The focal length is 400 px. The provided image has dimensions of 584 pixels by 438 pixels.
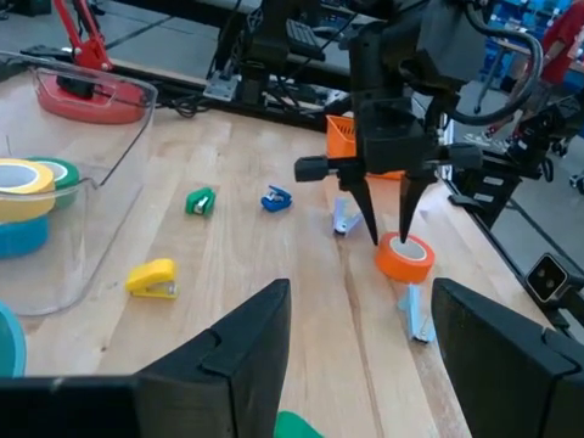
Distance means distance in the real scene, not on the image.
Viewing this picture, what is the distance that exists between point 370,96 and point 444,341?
1.008 feet

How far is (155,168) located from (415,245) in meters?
0.328

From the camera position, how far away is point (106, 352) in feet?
0.897

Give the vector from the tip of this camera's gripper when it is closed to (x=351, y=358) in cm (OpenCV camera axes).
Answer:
(2.8, 9.1, 20.1)

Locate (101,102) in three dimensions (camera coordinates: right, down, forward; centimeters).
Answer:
(-26.5, -16.3, 57.2)

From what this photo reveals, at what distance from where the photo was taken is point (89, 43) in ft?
1.911

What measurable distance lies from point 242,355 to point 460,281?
16.50 inches

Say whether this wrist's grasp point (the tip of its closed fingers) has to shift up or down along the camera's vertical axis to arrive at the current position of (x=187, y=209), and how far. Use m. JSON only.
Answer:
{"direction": "up", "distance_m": 0.030}

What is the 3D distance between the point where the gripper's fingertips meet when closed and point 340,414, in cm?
19.5

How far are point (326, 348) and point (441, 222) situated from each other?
31.4 centimetres

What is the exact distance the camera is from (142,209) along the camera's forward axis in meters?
0.423

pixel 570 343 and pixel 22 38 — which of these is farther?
pixel 22 38

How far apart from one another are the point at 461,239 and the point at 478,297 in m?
0.468

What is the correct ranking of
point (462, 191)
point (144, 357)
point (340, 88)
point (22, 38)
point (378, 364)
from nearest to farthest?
point (144, 357)
point (378, 364)
point (462, 191)
point (340, 88)
point (22, 38)

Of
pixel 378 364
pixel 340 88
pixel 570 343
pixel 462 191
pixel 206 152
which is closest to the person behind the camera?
pixel 570 343

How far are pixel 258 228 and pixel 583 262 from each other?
2.779m

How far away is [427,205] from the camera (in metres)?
0.584

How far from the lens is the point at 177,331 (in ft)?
0.981

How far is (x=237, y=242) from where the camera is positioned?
16.09 inches

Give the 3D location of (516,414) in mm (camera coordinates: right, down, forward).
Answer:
(39, 34, 65)

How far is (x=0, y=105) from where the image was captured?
0.555 m

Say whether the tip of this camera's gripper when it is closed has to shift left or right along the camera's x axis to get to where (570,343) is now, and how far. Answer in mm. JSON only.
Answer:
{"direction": "right", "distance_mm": 30}

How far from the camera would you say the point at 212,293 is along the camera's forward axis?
13.36 inches

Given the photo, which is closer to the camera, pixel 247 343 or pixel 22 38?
pixel 247 343

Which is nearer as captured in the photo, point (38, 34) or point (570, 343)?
point (570, 343)

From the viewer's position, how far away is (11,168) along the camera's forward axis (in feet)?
1.114

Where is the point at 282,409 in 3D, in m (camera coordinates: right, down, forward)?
(-0.006, 0.127, 0.261)
